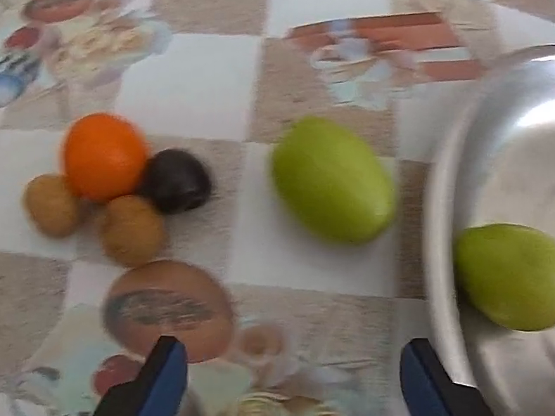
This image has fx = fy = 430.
Which border of the image, left or right, is nearer to the orange seen at (103, 149)? -> left
After a horizontal flip of the picture, which one should I tell a viewer is the leftmost, the orange seen at (103, 149) or the green fruit seen at (334, 183)? -> the green fruit
